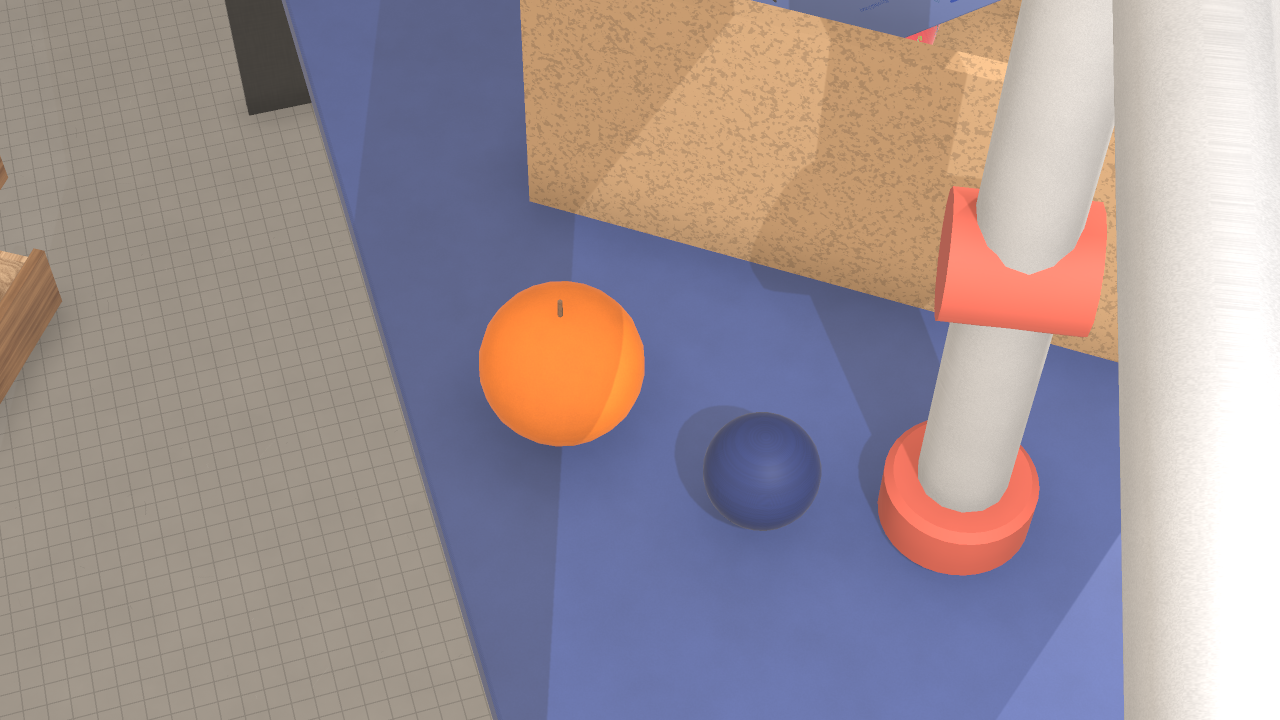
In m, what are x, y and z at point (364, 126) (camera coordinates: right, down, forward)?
(-0.158, -0.134, 1.085)

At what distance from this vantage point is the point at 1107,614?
894 mm

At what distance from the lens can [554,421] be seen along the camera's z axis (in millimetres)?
904

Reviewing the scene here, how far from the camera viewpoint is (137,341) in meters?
1.97

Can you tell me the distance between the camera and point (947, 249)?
765mm

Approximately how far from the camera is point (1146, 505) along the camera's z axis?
416mm

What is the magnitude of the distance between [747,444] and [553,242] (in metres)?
0.21

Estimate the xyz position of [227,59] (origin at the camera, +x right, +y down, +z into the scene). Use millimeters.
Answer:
(-485, -353, 2228)

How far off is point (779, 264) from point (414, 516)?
2.936ft

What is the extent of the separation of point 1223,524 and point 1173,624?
0.079 feet

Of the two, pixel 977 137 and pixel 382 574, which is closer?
pixel 977 137

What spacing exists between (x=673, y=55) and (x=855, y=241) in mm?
142

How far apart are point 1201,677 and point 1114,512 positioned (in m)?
0.55

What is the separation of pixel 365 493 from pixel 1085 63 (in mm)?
1288

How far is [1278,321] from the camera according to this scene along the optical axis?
0.43m

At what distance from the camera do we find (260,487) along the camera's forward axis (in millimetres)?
1859

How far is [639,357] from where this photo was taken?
0.92 metres

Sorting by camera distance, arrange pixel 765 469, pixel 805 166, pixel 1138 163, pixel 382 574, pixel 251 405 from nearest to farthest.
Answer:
pixel 1138 163 → pixel 765 469 → pixel 805 166 → pixel 382 574 → pixel 251 405

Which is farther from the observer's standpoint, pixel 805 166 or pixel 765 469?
pixel 805 166

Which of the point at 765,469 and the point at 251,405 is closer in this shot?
the point at 765,469

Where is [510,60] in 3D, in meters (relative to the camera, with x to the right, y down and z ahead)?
(-0.076, -0.177, 1.120)

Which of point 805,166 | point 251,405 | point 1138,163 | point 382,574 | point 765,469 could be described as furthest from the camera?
point 251,405

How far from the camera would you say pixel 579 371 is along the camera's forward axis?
2.938ft
